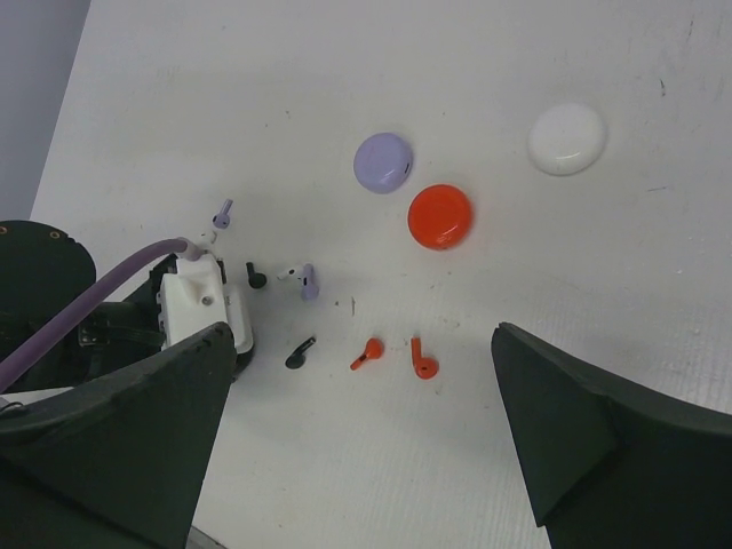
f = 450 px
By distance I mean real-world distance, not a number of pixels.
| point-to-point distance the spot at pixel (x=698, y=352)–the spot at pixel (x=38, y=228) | 0.367 m. |
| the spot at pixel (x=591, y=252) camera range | 0.290 m. |
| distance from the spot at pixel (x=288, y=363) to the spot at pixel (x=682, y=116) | 0.334 m. |
